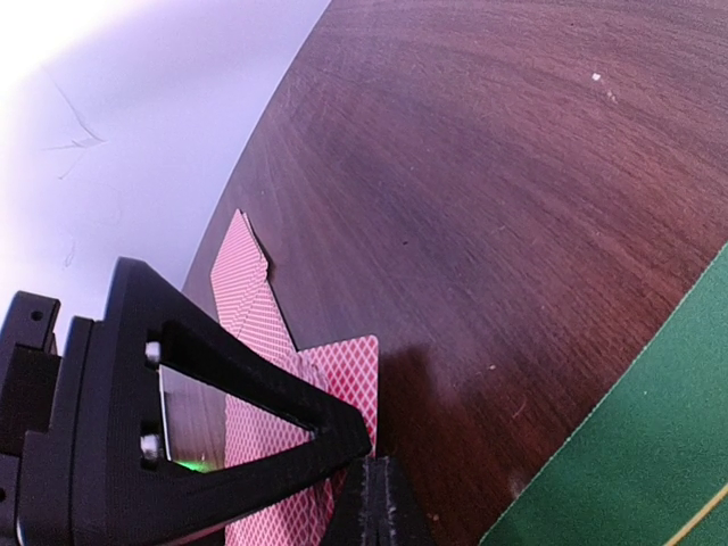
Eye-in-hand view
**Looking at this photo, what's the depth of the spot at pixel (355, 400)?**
126 mm

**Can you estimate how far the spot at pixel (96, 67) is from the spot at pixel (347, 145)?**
293 mm

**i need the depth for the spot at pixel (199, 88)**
322 mm

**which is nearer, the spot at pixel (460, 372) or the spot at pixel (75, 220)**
The spot at pixel (460, 372)

